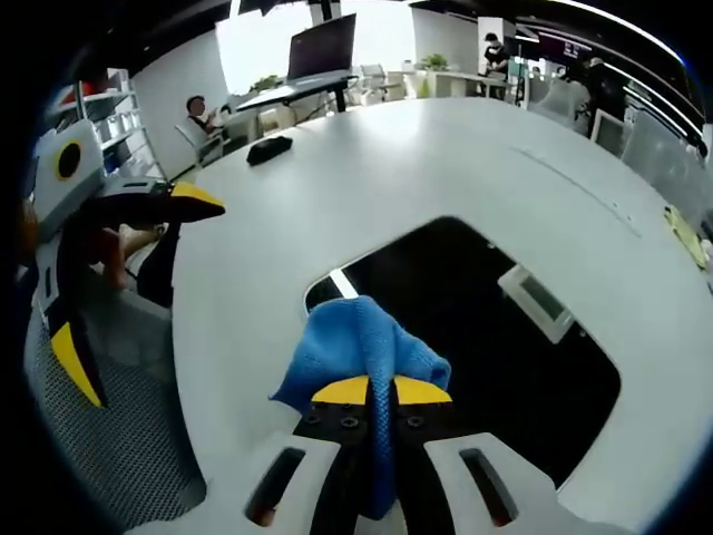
What's the z-distance of the blue cloth at (357, 348) from the camera? ~4.8 in
Farther one, the spot at pixel (359, 415) or the spot at pixel (398, 91)? the spot at pixel (398, 91)
For this photo, is the spot at pixel (540, 122) or the spot at pixel (269, 298) closer to the camera? the spot at pixel (269, 298)
Out of the spot at pixel (179, 240) and the spot at pixel (284, 351), which one is the farther away? the spot at pixel (179, 240)
what depth is the spot at pixel (497, 128) at ~16.5 in
